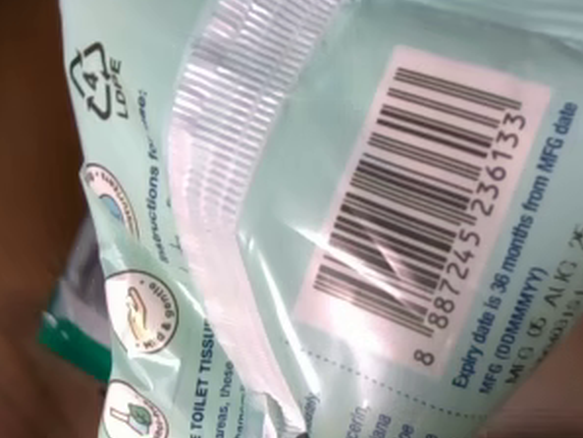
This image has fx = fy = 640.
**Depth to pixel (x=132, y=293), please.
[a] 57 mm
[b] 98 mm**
b

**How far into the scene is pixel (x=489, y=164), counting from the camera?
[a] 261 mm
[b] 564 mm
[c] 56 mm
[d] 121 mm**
c

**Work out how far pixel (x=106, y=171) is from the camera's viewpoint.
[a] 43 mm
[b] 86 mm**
b

